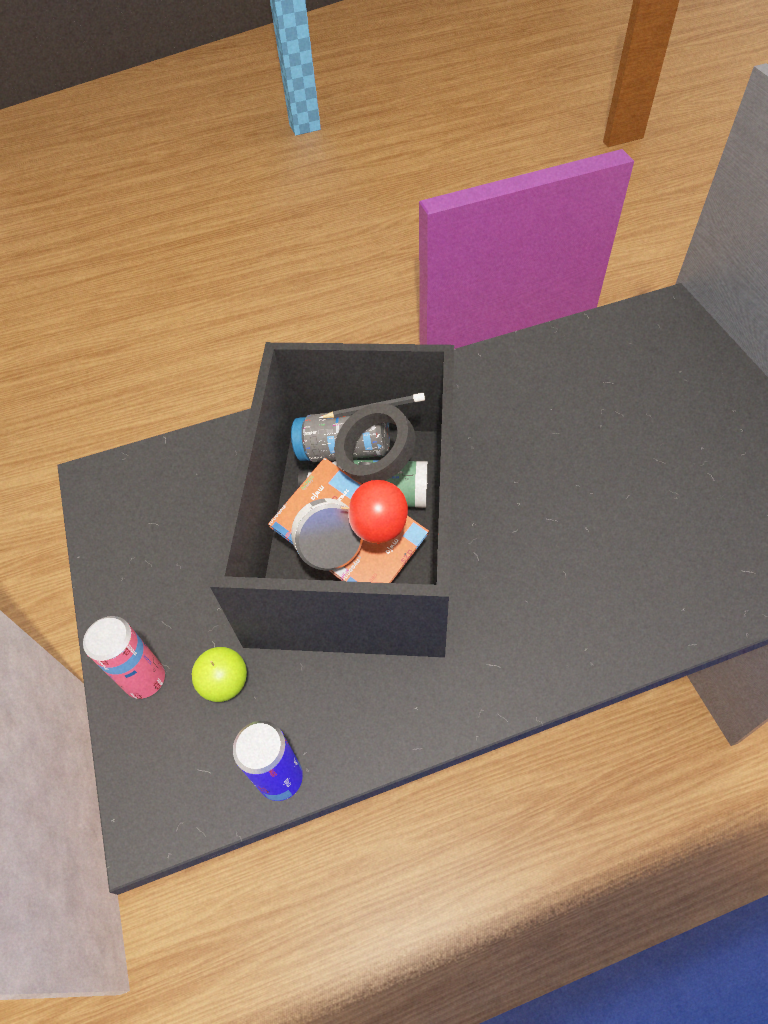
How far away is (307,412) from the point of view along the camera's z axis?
3.546 feet

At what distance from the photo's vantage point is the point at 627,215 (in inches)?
105.07

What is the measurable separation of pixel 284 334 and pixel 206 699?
69.06 inches

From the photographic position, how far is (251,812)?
0.806 meters

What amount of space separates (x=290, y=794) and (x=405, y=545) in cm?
32.6

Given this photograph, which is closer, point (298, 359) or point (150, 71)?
point (298, 359)

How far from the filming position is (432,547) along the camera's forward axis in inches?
38.72

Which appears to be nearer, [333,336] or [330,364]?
[330,364]

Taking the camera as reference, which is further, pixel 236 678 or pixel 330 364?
pixel 330 364

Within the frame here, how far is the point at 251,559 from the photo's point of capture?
894 mm

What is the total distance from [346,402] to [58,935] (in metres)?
0.998

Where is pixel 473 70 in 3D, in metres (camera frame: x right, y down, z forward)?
(0.419, -2.067, 3.328)

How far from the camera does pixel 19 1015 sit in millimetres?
1377

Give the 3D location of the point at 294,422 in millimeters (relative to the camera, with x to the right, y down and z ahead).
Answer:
(-124, -124, 988)

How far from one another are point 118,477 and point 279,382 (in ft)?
0.965

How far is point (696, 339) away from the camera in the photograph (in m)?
1.184

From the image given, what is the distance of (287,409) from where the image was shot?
1074 millimetres
